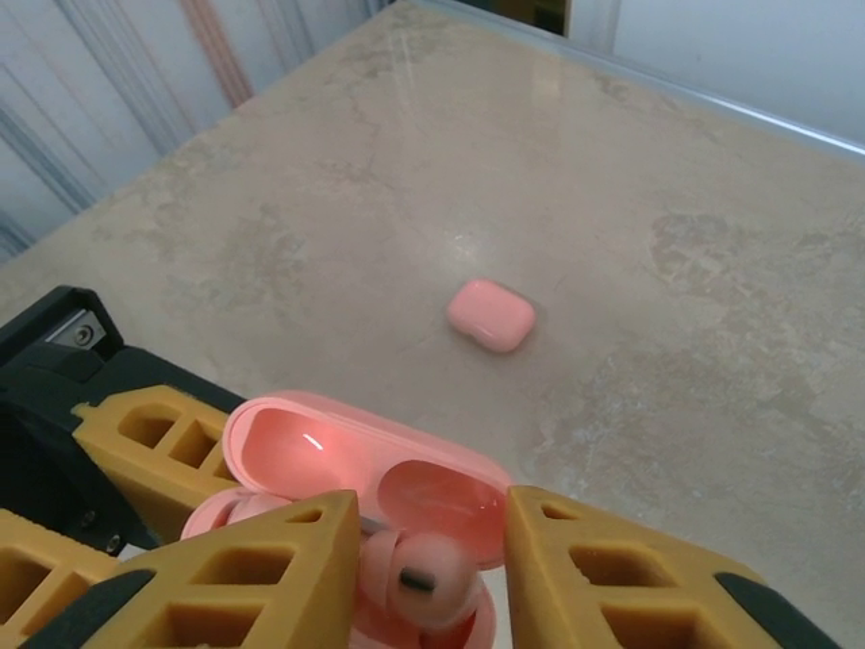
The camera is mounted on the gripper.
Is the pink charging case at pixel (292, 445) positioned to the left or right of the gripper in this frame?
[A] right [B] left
[B] left
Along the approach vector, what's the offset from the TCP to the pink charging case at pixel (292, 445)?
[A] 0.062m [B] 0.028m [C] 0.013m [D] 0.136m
[C] 0.013m
